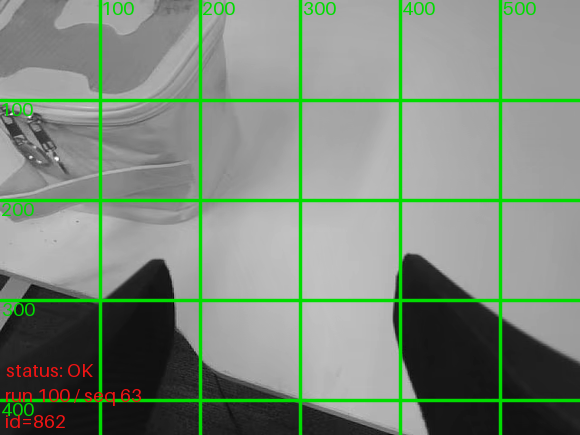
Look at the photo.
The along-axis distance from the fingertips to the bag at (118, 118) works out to 18.0cm.
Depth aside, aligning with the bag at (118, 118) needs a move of 10.3cm left and 0.5cm up.
